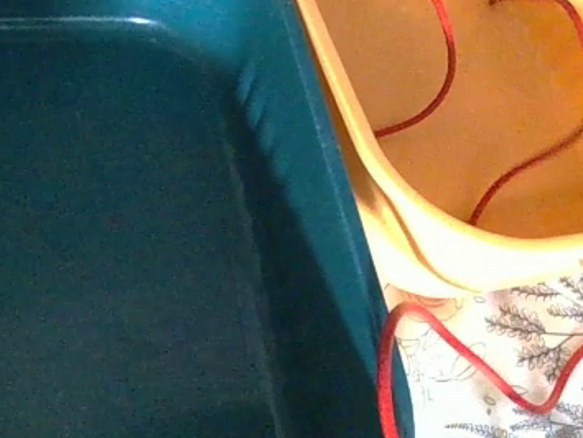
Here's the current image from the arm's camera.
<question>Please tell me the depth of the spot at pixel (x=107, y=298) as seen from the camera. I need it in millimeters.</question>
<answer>217 mm</answer>
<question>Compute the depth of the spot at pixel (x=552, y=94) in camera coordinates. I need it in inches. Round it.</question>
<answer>13 in</answer>
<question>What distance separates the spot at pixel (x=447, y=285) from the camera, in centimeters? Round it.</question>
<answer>23 cm</answer>
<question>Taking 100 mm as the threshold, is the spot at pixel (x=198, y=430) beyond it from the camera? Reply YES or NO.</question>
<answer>YES</answer>
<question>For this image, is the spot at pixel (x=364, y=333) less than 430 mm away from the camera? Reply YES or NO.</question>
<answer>YES</answer>
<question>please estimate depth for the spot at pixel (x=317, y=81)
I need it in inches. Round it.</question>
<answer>8 in</answer>
